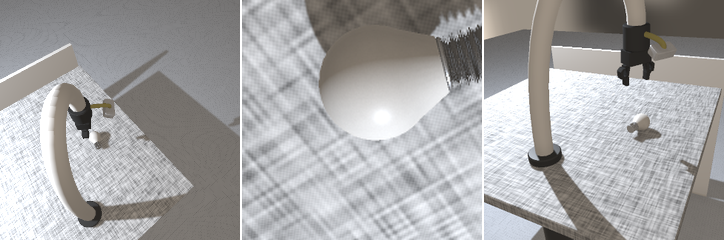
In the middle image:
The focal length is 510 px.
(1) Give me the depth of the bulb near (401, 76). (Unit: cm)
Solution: 21.3 centimeters.
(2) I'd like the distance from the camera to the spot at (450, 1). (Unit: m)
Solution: 0.246 meters.
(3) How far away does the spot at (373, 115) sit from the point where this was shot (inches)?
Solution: 8.5 inches.
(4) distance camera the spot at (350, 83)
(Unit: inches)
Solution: 8.4 inches.
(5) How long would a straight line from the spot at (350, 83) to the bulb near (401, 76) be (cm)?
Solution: 2.1 centimeters.
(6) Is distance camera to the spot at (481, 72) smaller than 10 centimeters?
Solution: No.
